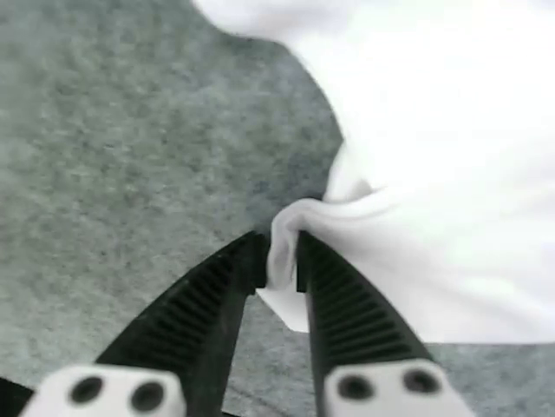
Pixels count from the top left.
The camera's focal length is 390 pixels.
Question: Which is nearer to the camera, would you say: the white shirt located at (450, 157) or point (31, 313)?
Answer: the white shirt located at (450, 157)

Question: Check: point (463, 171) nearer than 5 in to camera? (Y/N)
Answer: Y

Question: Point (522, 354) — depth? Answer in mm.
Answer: ~138 mm

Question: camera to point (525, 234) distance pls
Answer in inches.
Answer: ~4 in

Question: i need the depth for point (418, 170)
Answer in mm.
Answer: ~97 mm

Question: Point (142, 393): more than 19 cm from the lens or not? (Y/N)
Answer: N

